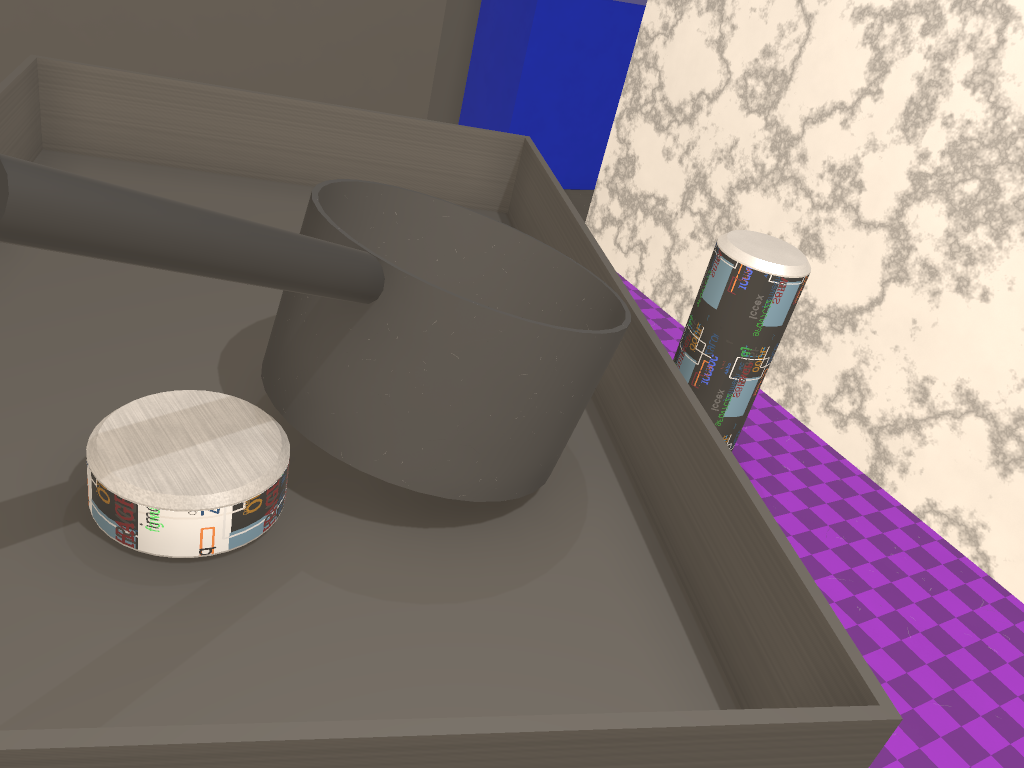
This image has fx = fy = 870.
Q1. Checking: how far is the pot at (398, 336) from my camera right now? (Unit: millimetres) No need to be exact. Number only.
A1. 370

Q2. Tell me how far into the scene the can at (739, 323) sits, measured from the camera. (Unit: millimetres) No need to be exact. Number only.
A2. 474

Q3. Tell me the distance from the camera to the spot at (453, 33). (Unit: millimetres) No need to be exact. Number only.
A3. 2701

Q4. How much distance lies between the can at (739, 323) and the pot at (398, 336), point to point? (Unit: millimetres) No need to be exact. Number only.
A4. 201

Q5. how far the spot at (453, 33) from the spot at (571, 634)
(Unit: millimetres) No need to be exact. Number only.
A5. 2616

Q6. Depth reading at the spot at (860, 722)? (Unit: millimetres) No need to be exact. Number only.
A6. 284

Q7. At what distance from the camera does the spot at (549, 175) appear? (Unit: millimetres) No need to be exact. Number only.
A7. 693

